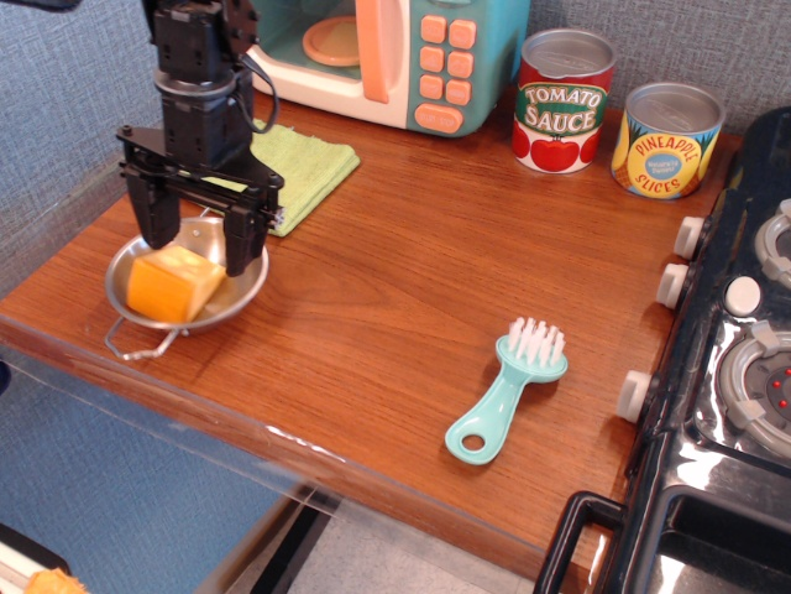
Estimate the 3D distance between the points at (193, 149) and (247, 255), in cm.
6.5
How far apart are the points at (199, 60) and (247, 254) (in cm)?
10.8
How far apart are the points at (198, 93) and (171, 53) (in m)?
0.02
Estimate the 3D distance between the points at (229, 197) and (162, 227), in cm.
5.9
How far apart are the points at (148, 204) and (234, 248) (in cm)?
5.7
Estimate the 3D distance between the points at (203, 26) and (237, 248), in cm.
11.8
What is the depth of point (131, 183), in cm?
41.9
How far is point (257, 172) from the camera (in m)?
0.40
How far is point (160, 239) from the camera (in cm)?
44.8
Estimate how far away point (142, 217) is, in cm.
43.2
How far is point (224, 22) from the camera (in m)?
0.35
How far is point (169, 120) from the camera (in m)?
0.39
